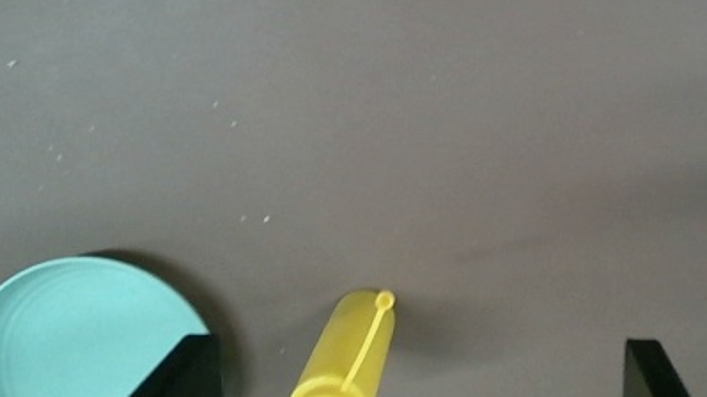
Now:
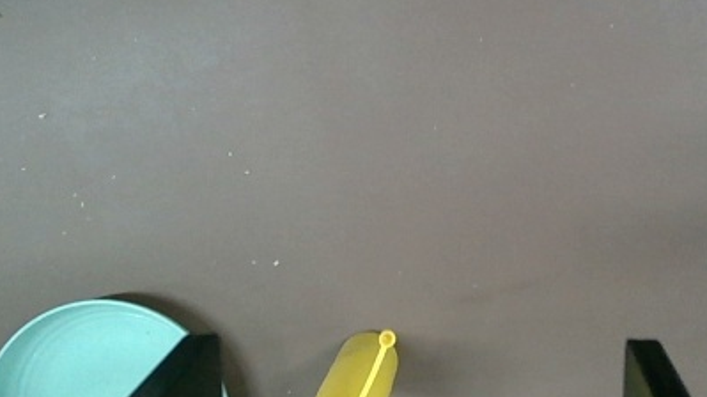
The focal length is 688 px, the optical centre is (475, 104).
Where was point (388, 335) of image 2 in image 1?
[386, 297]
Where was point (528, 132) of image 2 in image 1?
[533, 82]
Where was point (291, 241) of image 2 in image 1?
[282, 197]
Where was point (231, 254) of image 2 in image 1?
[218, 209]
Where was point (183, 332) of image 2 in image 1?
[170, 290]
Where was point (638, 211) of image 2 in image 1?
[647, 166]
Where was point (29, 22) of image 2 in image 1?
out of view
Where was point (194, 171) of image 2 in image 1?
[177, 122]
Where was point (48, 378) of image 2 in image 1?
[30, 337]
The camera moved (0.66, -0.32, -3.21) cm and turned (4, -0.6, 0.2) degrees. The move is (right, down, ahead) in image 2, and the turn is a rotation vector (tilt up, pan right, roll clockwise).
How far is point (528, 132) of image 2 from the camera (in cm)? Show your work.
Match in image 1: (533, 82)
Lens distortion: small
Without the rotation = (533, 82) rotated by (-4, 0.6, -0.2) degrees = (540, 130)
Disparity in x = 540 - 528 = 12 px
Pixels from centre = 540 - 475 = 65 px
Depth = (focal length * move right - pixels from centre * move ahead) / disparity = (688 * 0.66 - 65 * (-3.21)) / 12 = (454.08 - (-208.65)) / 12 = 662.73 / 12 = 55.2 cm
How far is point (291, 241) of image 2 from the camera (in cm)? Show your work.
Match in image 1: (282, 197)
Lens distortion: small
Without the rotation = (282, 197) rotated by (-4, 0.6, -0.2) degrees = (288, 247)
Disparity in y = 247 - 241 = 6 px, too small to triangulate
Depth by eye: about 55.1 cm
